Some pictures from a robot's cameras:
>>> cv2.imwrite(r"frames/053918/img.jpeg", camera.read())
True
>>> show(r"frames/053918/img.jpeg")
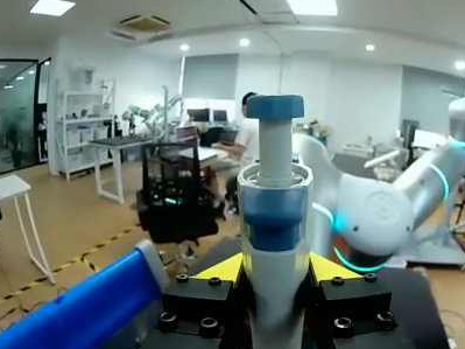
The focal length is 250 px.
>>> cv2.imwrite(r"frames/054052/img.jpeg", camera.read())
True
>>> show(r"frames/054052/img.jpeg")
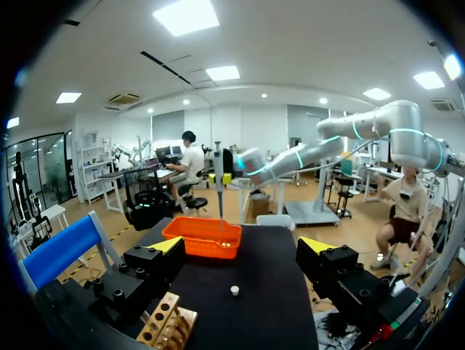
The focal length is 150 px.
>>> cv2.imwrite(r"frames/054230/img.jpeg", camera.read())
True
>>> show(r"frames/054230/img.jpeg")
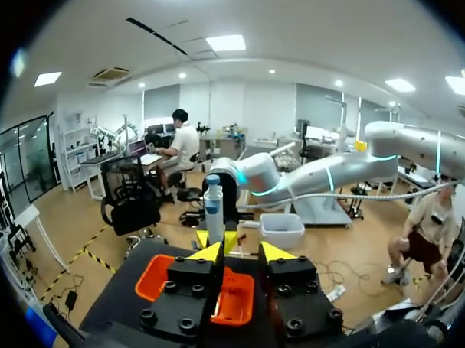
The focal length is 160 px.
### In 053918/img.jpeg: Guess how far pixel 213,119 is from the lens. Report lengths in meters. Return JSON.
{"answer_m": 5.97}

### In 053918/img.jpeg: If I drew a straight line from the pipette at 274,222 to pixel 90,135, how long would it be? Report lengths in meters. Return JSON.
{"answer_m": 4.88}

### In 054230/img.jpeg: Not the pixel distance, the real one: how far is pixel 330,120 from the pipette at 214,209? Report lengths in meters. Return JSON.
{"answer_m": 5.56}

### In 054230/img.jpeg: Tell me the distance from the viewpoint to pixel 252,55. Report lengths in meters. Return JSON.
{"answer_m": 2.74}

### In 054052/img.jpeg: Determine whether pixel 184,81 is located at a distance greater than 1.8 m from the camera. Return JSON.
{"answer": true}

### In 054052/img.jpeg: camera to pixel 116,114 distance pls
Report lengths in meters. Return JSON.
{"answer_m": 3.66}

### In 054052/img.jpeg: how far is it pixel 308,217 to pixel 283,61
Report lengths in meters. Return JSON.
{"answer_m": 2.66}

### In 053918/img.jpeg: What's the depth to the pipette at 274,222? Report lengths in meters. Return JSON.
{"answer_m": 0.08}

